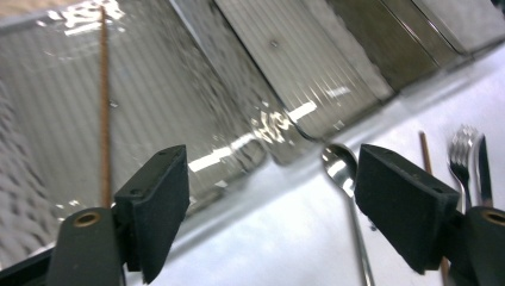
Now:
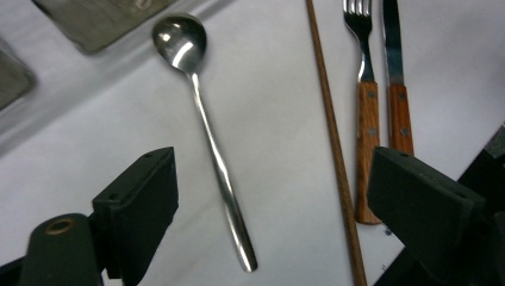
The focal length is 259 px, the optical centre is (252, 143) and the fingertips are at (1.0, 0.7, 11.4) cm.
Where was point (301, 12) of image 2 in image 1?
[419, 156]
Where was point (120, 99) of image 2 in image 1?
[298, 201]
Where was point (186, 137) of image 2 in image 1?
[341, 238]
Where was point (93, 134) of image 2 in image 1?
[280, 224]
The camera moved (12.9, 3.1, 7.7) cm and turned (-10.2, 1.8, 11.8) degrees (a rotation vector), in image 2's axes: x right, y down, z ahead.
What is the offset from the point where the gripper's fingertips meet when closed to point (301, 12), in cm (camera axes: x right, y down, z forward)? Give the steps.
Match in image 1: (419, 156)
Lens distortion: small
Without the rotation = (419, 156) rotated by (10.2, -1.8, -11.8) degrees = (405, 76)
Shift in x = 405 - 301 = 104 px
Pixels from centre = 405 - 252 = 153 px
Depth = (focal length · move right - pixels from centre · move ahead) / shift = (259 · 12.9 - 153 · 7.7) / 104 = (3341.1 - 1178.1) / 104 = 2163 / 104 = 20.8 cm
Right of the camera = (x - centre x) · depth / focal length = (301 - 252) · 20.8 / 259 = 3.9 cm
Down from the camera = (y - centre y) · depth / focal length = (12 - 143) · 20.8 / 259 = -10.5 cm
From the fingertips = (right, down, depth) - fingertips = (3.9, -10.5, 20.8) - (1.0, 0.7, 11.4) = (2.9, -11.2, 9.4) cm
Between the fingers? no
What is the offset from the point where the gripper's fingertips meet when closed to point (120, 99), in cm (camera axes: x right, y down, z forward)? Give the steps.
Match in image 1: (298, 201)
Lens distortion: small
Without the rotation = (298, 201) rotated by (10.2, -1.8, -11.8) degrees = (295, 145)
Shift in x = 295 - 120 = 175 px
Pixels from centre = 295 - 252 = 43 px
Depth = (focal length · move right - pixels from centre · move ahead) / shift = (259 · 12.9 - 43 · 7.7) / 175 = (3341.1 - 331.1) / 175 = 3010 / 175 = 17.2 cm
Right of the camera = (x - centre x) · depth / focal length = (120 - 252) · 17.2 / 259 = -8.8 cm
Down from the camera = (y - centre y) · depth / focal length = (99 - 143) · 17.2 / 259 = -2.9 cm
From the fingertips = (right, down, depth) - fingertips = (-8.8, -2.9, 17.2) - (1.0, 0.7, 11.4) = (-9.8, -3.6, 5.8) cm
Between the fingers? no
